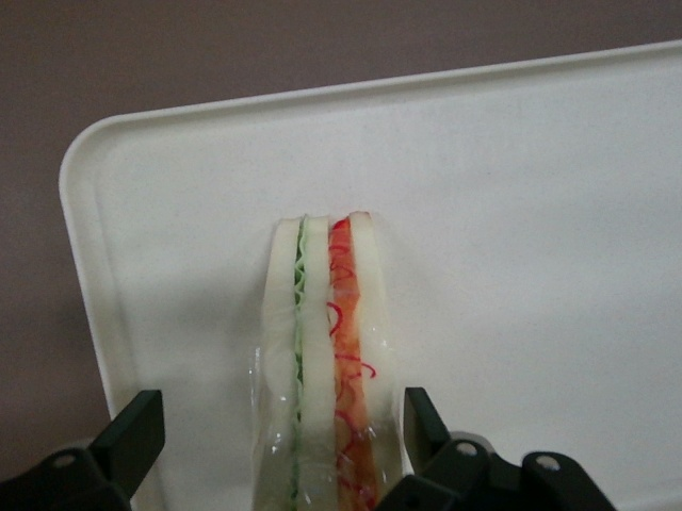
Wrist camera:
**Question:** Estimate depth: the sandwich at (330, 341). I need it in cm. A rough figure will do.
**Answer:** About 16 centimeters

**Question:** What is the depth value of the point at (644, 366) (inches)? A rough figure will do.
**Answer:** About 9 inches

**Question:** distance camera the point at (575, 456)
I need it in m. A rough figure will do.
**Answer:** About 0.24 meters

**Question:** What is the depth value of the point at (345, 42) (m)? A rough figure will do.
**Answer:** About 0.21 meters

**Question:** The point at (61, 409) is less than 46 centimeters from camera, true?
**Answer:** Yep

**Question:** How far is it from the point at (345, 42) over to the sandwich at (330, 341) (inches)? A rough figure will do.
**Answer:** About 6 inches

